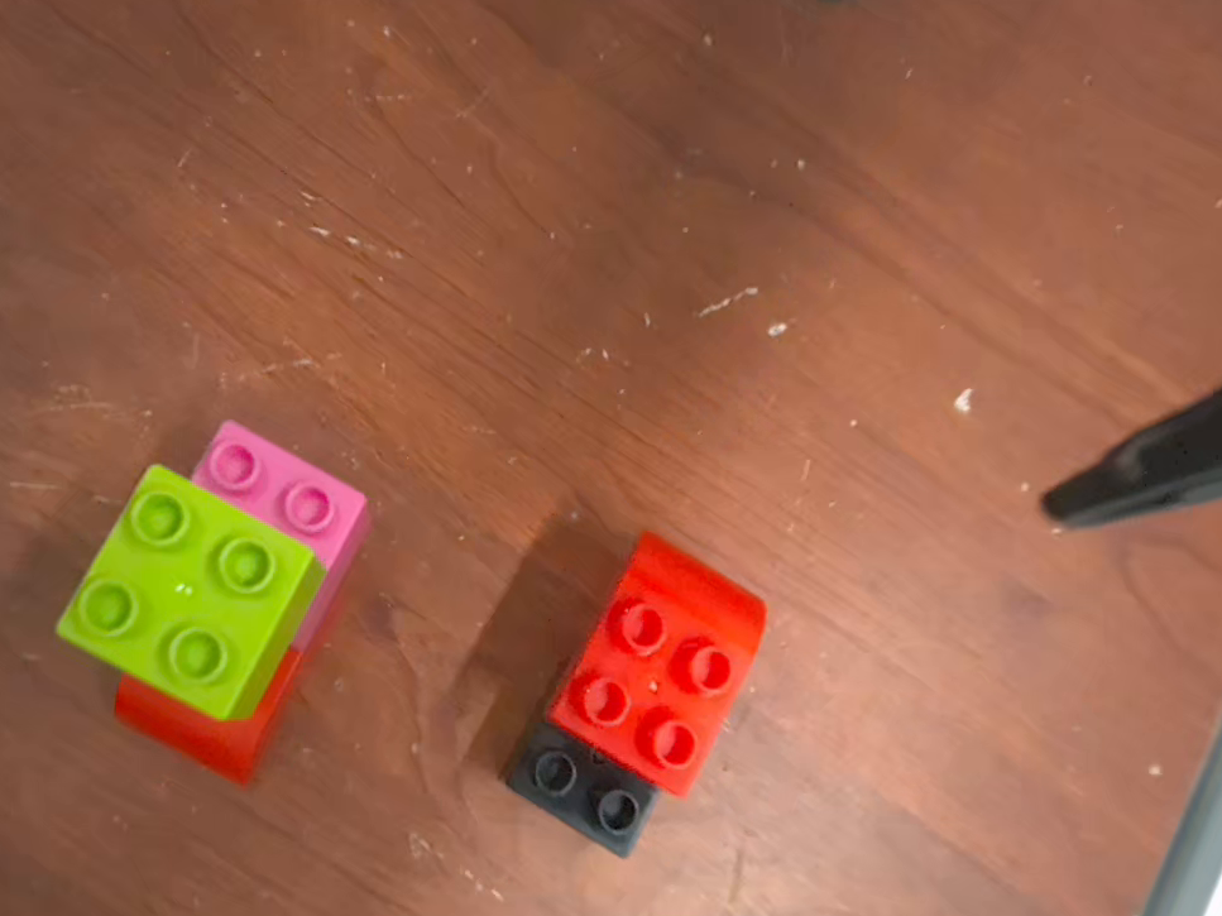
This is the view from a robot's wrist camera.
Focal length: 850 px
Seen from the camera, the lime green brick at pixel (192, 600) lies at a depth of 6 in.
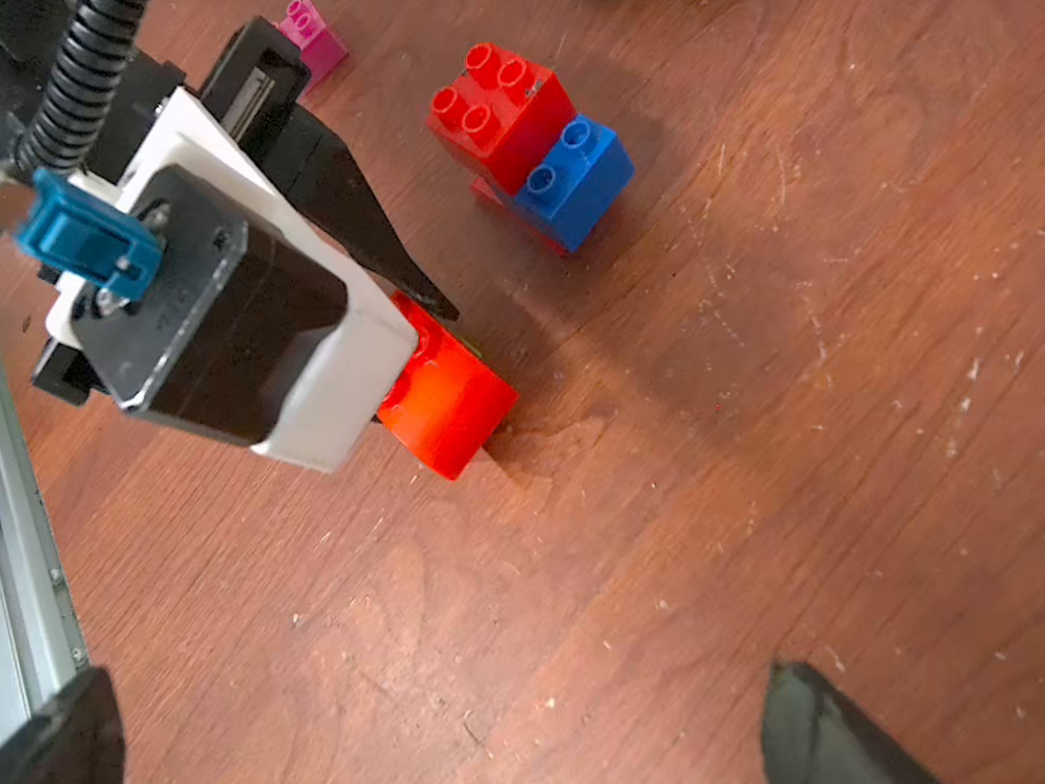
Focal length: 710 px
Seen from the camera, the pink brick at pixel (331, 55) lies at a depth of 14 in.
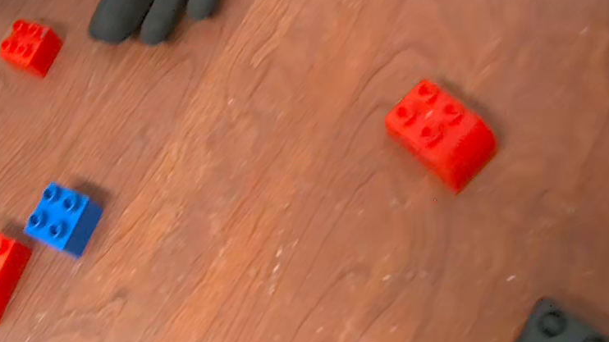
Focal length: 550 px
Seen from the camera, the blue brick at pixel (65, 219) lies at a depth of 13 in.
